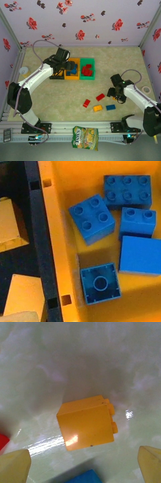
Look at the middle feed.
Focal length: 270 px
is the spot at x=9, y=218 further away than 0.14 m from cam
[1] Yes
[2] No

1

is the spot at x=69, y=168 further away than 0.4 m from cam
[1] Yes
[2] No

2

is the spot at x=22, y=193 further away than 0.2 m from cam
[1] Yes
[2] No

1

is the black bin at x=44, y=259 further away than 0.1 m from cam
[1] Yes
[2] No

1

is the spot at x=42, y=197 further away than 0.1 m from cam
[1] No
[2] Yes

2

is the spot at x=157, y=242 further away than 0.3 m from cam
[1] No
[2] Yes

1

